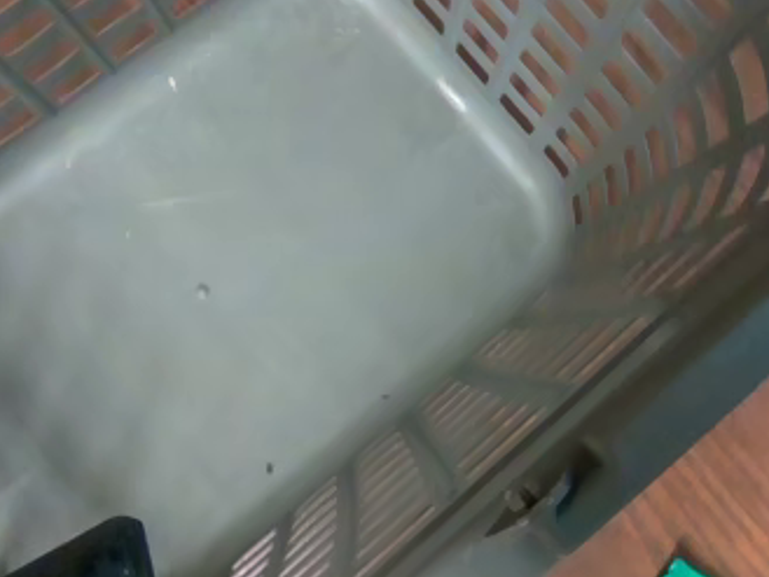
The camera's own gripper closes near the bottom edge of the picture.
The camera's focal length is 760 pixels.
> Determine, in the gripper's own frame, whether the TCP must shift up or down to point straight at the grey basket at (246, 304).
Down.
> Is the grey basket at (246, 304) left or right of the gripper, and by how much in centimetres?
Left 12.3 cm.
